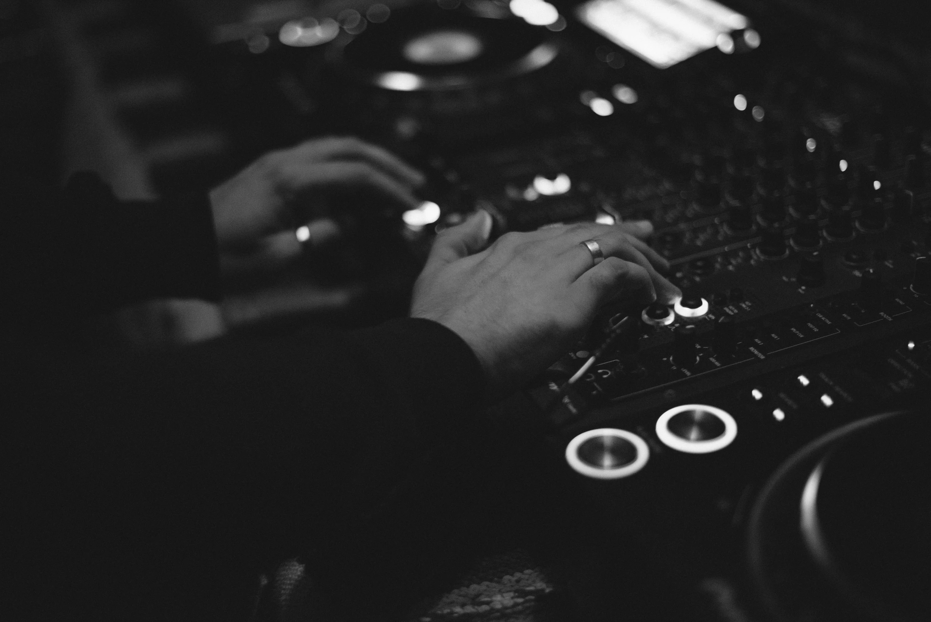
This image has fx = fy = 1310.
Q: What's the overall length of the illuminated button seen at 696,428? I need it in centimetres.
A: 3.4
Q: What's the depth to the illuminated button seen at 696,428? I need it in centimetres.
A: 55.6
